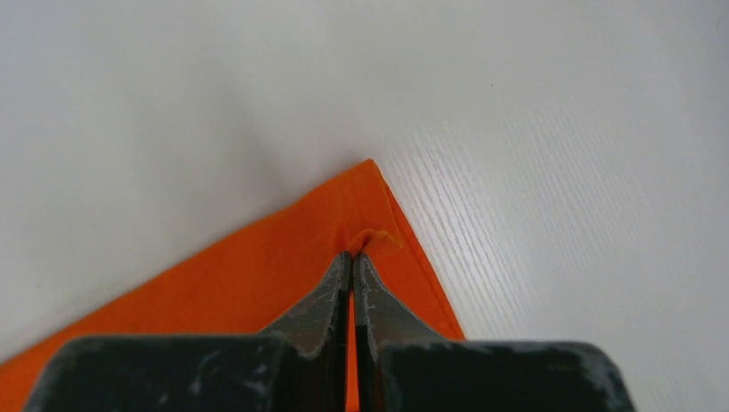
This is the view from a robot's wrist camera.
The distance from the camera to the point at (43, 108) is 224 mm.
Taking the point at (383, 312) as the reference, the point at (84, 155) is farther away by 138 mm.
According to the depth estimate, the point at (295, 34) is 229 mm from the camera.
